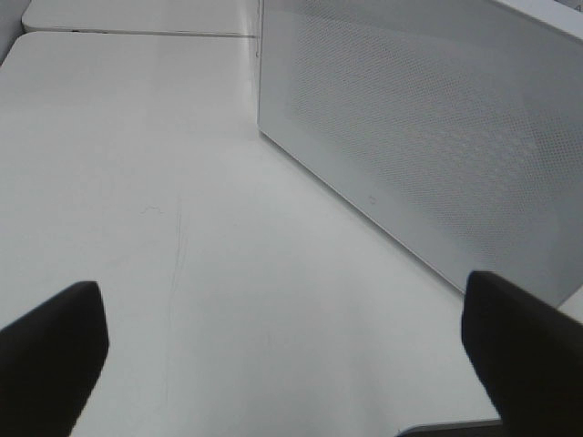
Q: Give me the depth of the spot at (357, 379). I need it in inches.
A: 14.3 inches
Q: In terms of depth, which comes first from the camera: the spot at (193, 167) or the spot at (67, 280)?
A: the spot at (67, 280)
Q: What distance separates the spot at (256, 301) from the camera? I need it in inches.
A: 15.9 inches
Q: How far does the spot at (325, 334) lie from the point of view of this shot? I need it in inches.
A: 15.3 inches
